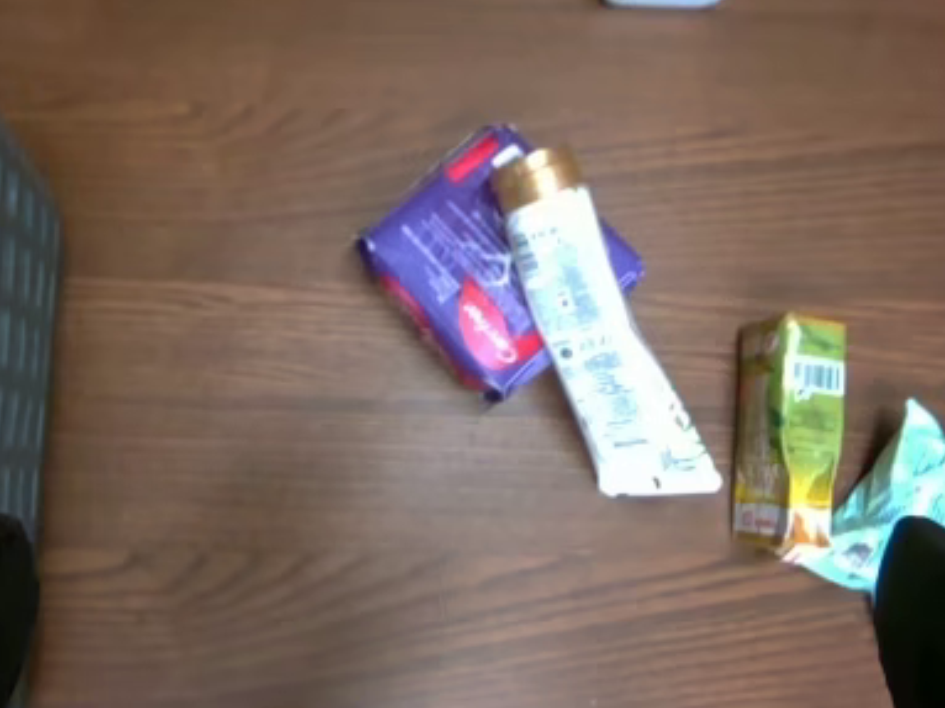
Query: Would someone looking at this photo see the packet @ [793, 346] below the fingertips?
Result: No.
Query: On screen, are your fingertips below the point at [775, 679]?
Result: No.
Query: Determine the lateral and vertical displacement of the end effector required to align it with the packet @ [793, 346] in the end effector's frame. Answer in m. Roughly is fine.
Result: Right 0.20 m / down 0.17 m.
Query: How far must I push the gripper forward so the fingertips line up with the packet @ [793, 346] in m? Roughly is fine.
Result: 0.33 m.
